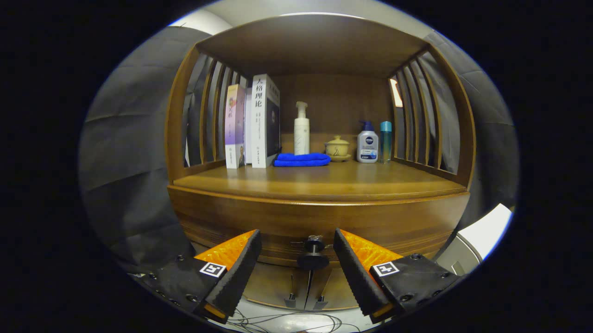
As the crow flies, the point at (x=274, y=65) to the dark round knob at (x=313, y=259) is 557 millimetres.
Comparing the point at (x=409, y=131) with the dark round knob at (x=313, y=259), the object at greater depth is the point at (x=409, y=131).
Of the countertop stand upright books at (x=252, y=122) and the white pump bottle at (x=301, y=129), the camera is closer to the countertop stand upright books.
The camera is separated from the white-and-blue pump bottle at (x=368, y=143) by 392 millimetres.
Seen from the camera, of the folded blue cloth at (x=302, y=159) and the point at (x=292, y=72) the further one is the point at (x=292, y=72).
